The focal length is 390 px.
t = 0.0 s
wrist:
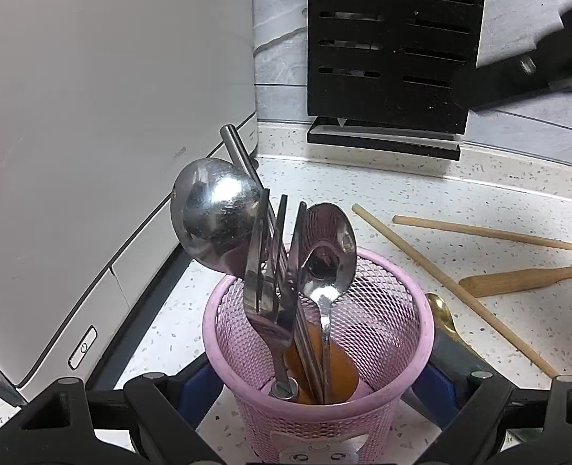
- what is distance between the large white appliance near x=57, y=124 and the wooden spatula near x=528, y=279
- Around 34.4 centimetres
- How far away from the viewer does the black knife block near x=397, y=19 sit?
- Around 30.3 centimetres
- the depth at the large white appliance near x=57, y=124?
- Around 16.0 centimetres
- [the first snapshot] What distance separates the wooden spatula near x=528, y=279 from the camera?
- Around 27.7 centimetres
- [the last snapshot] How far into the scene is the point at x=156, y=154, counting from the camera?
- Around 25.4 centimetres
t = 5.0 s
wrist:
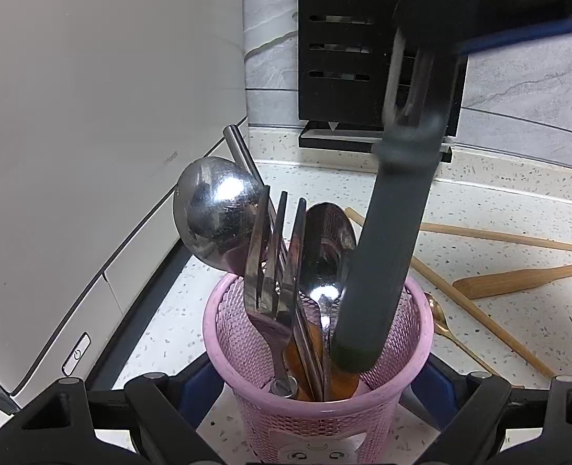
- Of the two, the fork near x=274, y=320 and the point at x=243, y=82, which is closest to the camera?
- The fork near x=274, y=320
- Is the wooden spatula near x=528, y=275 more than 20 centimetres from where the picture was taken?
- Yes
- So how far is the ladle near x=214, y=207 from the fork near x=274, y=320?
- Around 4.9 centimetres
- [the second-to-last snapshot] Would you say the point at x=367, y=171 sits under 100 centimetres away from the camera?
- Yes
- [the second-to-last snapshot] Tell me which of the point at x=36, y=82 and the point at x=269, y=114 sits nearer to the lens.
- The point at x=36, y=82
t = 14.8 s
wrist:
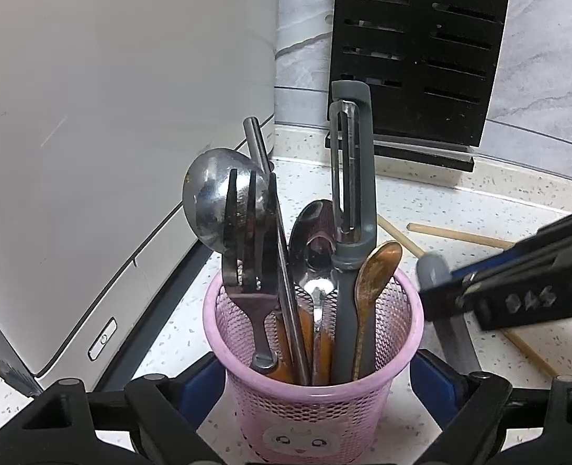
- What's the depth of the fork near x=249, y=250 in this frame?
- Around 15.1 centimetres
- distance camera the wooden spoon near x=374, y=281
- Around 14.6 centimetres
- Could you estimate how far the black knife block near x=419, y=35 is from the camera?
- Around 31.5 centimetres
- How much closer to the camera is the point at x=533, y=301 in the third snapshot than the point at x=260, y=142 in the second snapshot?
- 34.4 centimetres
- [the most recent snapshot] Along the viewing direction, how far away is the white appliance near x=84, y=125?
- Around 16.1 centimetres
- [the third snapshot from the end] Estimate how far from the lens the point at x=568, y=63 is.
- Around 7.6 centimetres
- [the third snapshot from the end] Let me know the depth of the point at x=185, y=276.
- Around 30.4 centimetres
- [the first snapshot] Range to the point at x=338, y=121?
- Around 41.4 centimetres
